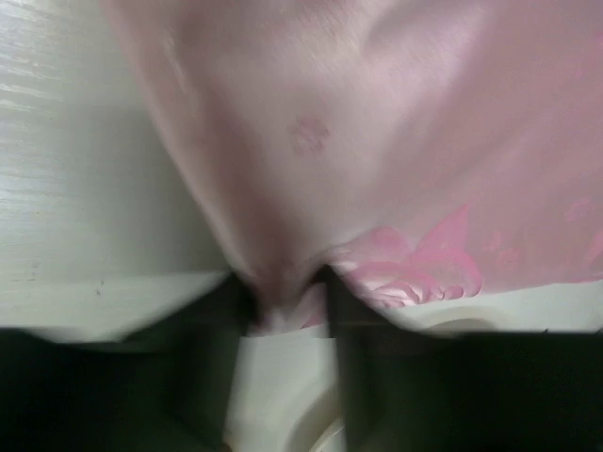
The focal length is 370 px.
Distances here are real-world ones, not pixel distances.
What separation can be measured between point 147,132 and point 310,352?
0.147 m

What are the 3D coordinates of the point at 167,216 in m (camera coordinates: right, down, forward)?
(-0.045, -0.004, 0.123)

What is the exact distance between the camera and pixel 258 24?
9.7 cm

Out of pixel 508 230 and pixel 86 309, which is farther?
pixel 508 230

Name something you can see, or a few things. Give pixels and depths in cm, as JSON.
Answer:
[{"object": "placemat", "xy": [377, 141], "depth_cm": 13.3}]

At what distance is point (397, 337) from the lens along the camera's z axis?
75 millimetres

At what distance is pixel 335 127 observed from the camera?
0.125 meters

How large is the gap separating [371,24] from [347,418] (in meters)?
0.103

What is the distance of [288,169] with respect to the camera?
0.128 m

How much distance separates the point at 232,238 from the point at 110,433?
9.2 cm

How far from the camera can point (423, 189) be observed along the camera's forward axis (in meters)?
0.156

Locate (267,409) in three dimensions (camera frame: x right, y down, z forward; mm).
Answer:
(-21, 107, 220)

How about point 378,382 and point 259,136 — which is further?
point 259,136

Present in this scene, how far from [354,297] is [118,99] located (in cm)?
8.4

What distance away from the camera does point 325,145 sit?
5.03 inches

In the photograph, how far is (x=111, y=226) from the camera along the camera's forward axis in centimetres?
11.7

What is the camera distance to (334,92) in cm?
11.8

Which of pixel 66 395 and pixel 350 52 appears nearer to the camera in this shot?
pixel 66 395
